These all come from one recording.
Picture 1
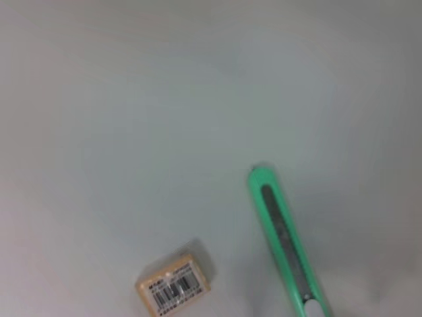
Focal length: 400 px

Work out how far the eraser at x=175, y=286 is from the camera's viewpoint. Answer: 0.199 m
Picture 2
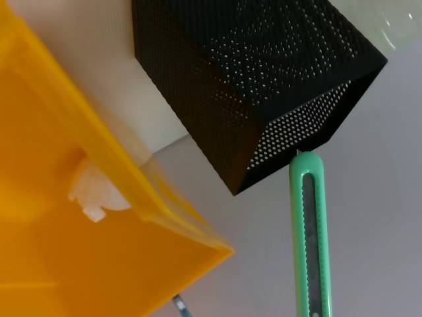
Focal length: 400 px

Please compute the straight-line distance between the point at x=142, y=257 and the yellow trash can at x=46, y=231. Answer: 0.080 m
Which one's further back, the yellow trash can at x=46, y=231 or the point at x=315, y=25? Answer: the yellow trash can at x=46, y=231
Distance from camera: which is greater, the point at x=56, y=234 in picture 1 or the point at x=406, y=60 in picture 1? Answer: the point at x=406, y=60 in picture 1
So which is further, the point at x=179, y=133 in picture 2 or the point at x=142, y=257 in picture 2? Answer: the point at x=179, y=133 in picture 2
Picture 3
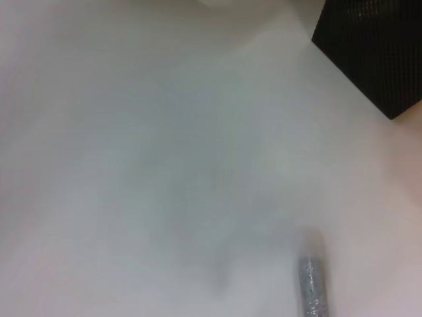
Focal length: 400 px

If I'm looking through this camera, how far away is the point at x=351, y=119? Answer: 0.243 m
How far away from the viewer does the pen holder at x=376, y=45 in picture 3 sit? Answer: 0.203 m
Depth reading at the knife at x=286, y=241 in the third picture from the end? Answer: 0.212 m
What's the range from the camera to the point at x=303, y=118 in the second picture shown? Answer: 0.224 m
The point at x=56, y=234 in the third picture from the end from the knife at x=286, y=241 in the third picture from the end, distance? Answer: 0.118 m
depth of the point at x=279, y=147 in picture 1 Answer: 0.225 m
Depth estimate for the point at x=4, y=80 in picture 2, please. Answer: 0.203 m
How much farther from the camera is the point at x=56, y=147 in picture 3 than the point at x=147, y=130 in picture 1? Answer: 0.042 m
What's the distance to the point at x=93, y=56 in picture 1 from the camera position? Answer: 0.215 m
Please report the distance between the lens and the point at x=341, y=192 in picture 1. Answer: 0.227 m
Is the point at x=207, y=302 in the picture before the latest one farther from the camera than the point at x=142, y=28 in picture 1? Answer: yes
